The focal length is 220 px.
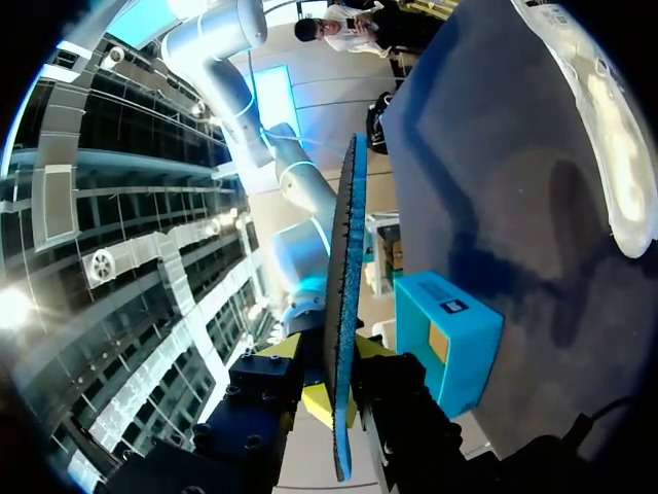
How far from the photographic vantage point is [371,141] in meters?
1.522

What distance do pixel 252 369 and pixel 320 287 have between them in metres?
0.293

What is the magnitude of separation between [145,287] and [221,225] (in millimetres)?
3175

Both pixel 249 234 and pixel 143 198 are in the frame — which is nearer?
pixel 143 198

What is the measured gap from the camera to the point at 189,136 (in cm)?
452.3

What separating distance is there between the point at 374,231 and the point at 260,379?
76.44 inches

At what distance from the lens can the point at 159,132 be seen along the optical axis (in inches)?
135.98

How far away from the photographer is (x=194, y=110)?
14.013 feet

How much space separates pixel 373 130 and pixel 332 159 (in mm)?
720

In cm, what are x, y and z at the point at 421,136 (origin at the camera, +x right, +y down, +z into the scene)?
(28.6, -35.3, 55.1)

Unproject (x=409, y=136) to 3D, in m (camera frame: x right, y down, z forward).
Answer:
(0.279, -0.392, 0.624)

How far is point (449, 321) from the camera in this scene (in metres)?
0.366

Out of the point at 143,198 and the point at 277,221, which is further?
the point at 143,198

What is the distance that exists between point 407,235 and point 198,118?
6.608 metres

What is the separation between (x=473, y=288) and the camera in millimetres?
432

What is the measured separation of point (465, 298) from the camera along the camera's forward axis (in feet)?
1.420

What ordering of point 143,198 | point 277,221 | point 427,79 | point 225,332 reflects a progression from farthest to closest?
1. point 225,332
2. point 143,198
3. point 277,221
4. point 427,79

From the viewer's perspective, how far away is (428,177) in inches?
22.87

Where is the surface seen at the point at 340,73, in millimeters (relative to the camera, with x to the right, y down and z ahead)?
(135, -1770, 1618)

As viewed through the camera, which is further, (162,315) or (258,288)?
(258,288)

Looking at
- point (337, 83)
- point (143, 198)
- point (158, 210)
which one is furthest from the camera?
point (158, 210)

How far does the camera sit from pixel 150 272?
3460 millimetres

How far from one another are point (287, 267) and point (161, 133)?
5812 mm
